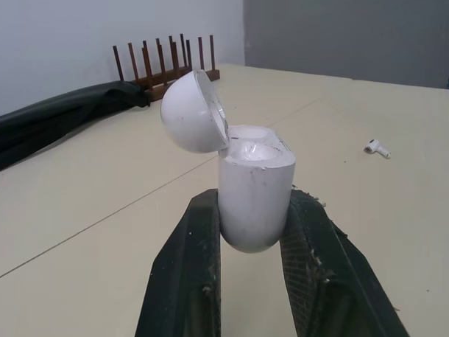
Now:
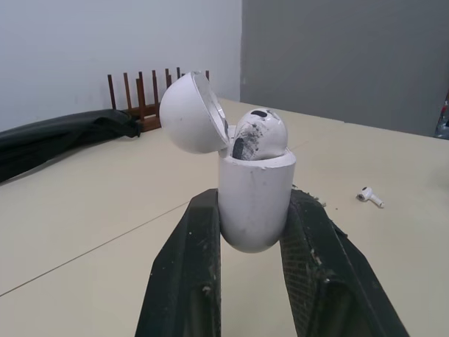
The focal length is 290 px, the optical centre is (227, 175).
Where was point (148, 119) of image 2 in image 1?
[156, 89]
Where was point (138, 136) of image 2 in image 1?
[149, 105]
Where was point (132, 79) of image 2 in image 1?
[137, 49]
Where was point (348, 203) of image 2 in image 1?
[355, 155]
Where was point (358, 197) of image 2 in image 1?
[366, 149]
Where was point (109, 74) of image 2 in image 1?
[114, 46]
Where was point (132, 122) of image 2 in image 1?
[141, 93]
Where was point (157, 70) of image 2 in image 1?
[161, 38]
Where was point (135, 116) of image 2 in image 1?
[143, 86]
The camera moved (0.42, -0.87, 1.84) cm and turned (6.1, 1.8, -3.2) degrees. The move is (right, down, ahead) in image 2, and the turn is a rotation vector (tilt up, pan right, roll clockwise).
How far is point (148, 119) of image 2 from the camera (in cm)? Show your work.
Match in image 1: (156, 89)
Lens distortion: small
Corrected for the turn = (156, 89) rotated by (-6.1, -1.8, 3.2) degrees = (152, 117)
Parallax in x = 152 - 148 = 4 px, too small to triangulate
Depth ≈ 56.4 cm
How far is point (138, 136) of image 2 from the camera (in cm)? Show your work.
Match in image 1: (149, 105)
Lens distortion: small
Corrected for the turn = (149, 105) rotated by (-6.1, -1.8, 3.2) degrees = (144, 132)
Parallax in x = 144 - 138 = 6 px, too small to triangulate
Depth ≈ 51.8 cm
